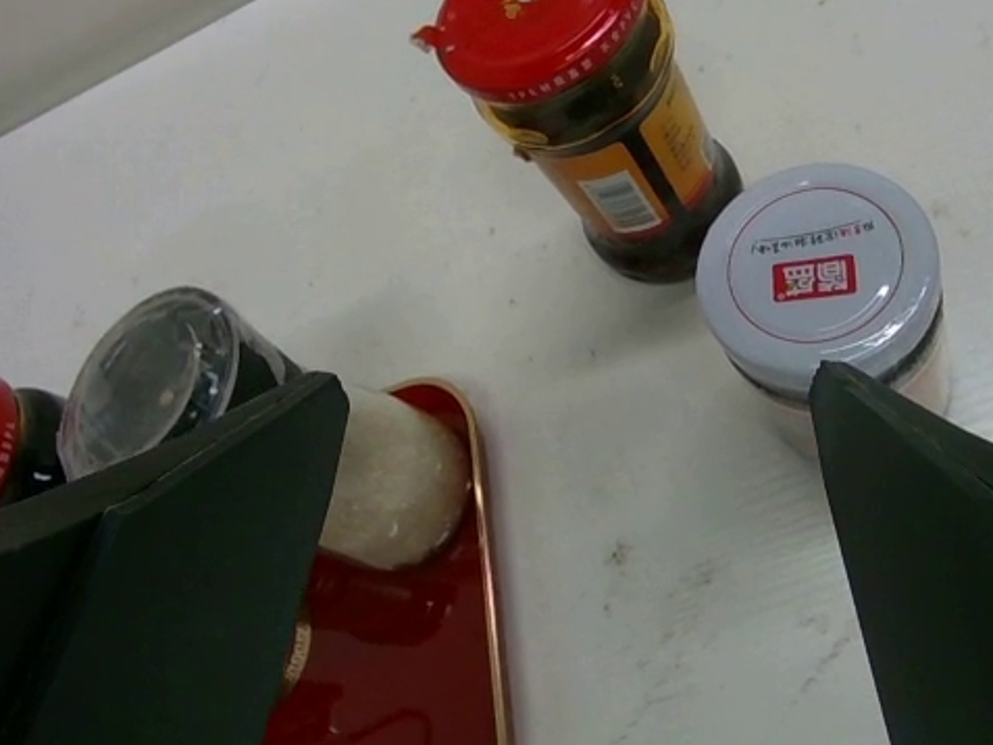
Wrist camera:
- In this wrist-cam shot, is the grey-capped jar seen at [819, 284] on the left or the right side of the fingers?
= right
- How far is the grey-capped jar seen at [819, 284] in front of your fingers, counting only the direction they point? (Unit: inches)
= 2.0
